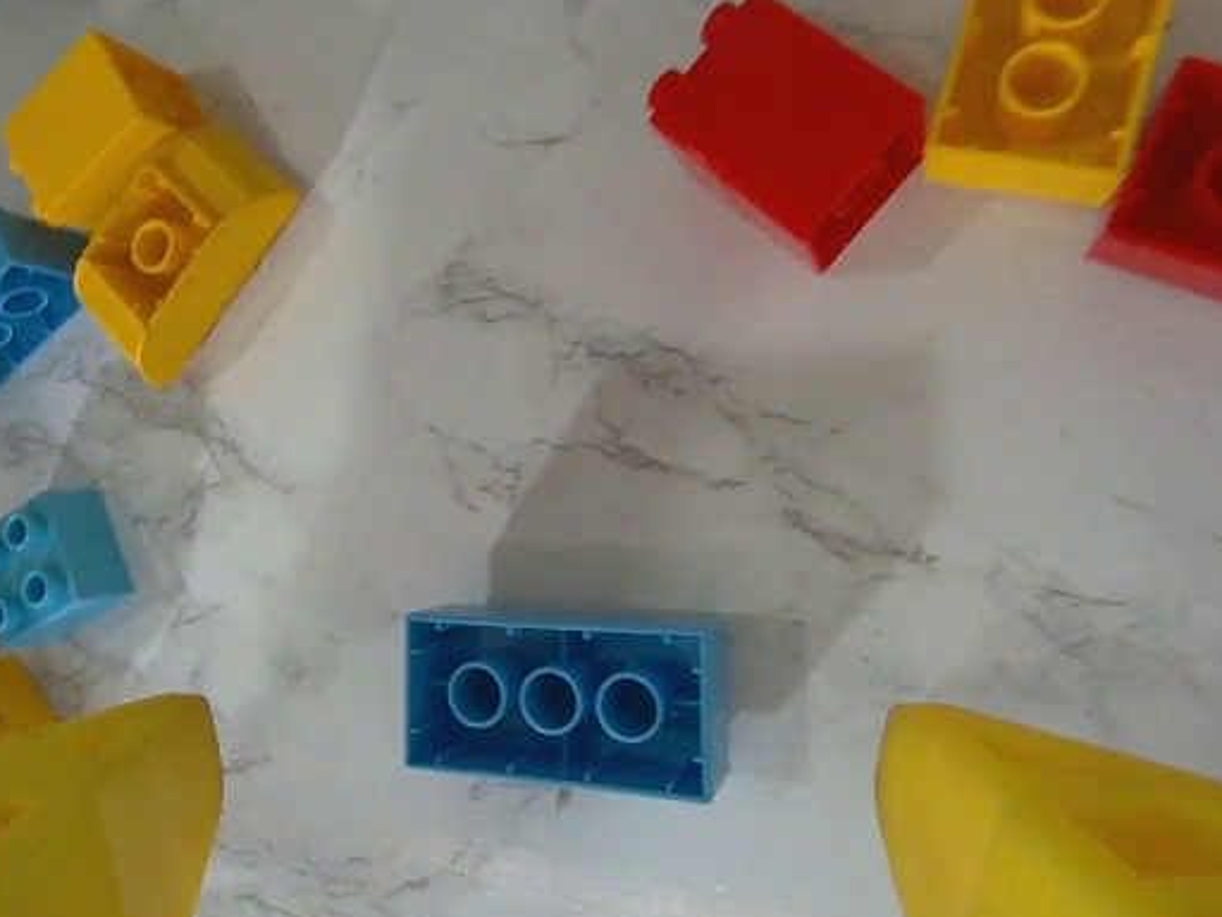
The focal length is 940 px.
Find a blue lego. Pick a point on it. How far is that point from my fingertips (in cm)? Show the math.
Where the fingertips would meet: pixel (549, 750), depth ~ 9.3 cm
Blue lego: pixel (616, 700), depth ~ 18.2 cm
Ahead = object depth - fingertip depth = 18.2 - 9.3 = 8.9 cm
Right of the fingertips ~ 1.4 cm
Down from the fingertips ~ 2.5 cm
Straight-line distance = sqrt(ahead**2 + right**2 + down**2) = sqrt(8.9**2 + 1.4**2 + 2.5**2) = 9.3 cm
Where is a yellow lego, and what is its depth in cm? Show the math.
Location: (1039, 106)
Edge pixels: (968, 13), (1152, 62)
Apparent span = sqrt((1152 - 968)**2 + (62 - 13)**2) = 190 px
Actual span ~ 3.1 cm
Depth = focal length * actual span / apparent span = 940 * 3.1 / 190 = 15.3 cm
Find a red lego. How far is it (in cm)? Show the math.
Location: (779, 111)
Edge pixels: (704, 44), (887, 198)
Apparent span = sqrt((887 - 704)**2 + (198 - 44)**2) = 239 px
Actual span ~ 4.5 cm
Depth = focal length * actual span / apparent span = 940 * 4.5 / 239 = 17.7 cm
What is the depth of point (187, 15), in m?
0.264
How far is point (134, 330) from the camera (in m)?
0.232
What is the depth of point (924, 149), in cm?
16.8
